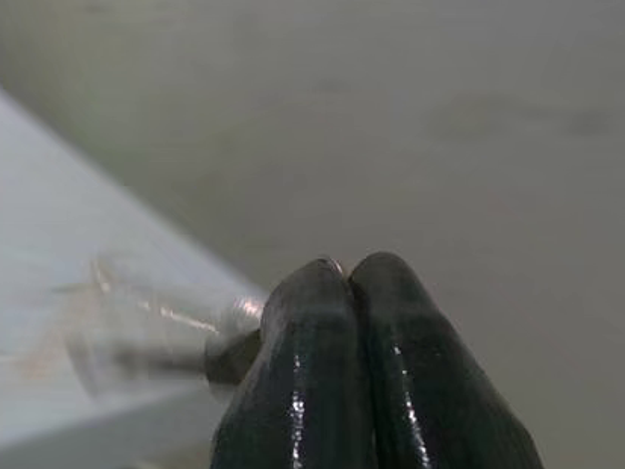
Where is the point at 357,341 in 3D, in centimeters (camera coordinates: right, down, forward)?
(0.5, 1.3, 7.3)

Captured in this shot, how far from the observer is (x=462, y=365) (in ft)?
0.23

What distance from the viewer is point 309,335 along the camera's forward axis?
70 mm

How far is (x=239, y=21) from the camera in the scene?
2.581 feet

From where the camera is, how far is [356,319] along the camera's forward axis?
0.08m

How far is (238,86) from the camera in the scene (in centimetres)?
79.6

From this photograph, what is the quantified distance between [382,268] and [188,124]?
2.644 ft

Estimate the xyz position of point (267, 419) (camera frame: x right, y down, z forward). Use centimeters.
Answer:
(-0.5, 1.9, 6.1)

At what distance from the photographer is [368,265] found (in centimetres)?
9.5

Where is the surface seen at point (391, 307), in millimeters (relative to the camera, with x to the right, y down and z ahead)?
(10, 9, 78)

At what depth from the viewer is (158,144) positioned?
0.91m

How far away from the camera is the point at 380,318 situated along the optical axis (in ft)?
0.25

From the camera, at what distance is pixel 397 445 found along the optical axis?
61 mm
